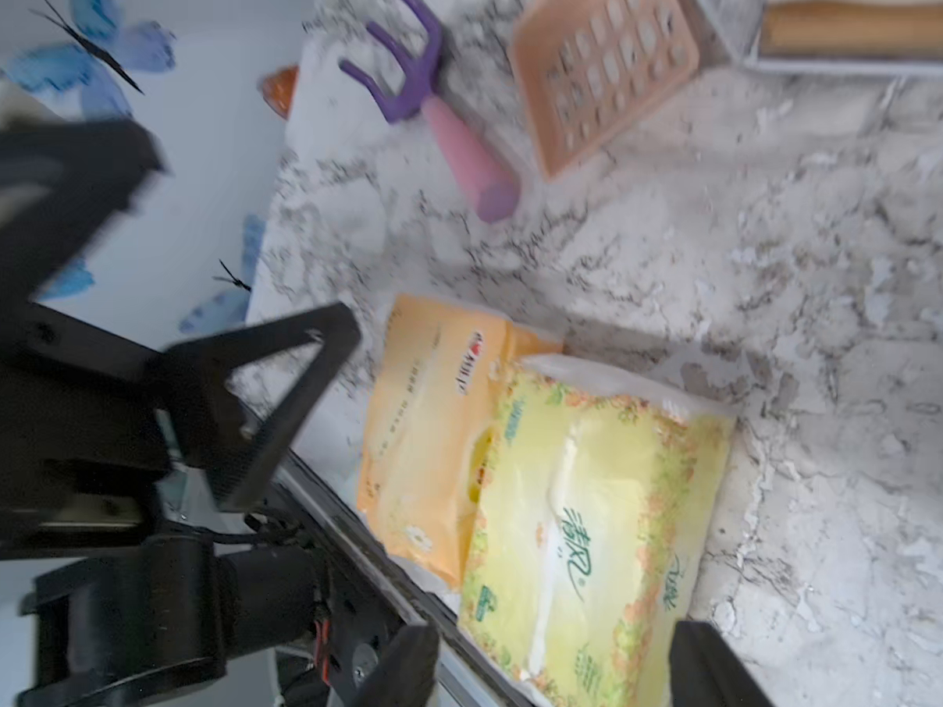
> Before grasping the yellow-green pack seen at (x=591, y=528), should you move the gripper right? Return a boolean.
True
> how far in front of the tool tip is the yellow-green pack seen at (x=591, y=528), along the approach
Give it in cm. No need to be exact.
Something like 8 centimetres.
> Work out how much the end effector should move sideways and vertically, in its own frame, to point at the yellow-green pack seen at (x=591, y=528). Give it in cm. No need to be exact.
The gripper should go 2 centimetres right and 5 centimetres down.
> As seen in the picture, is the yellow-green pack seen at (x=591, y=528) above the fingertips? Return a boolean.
True.
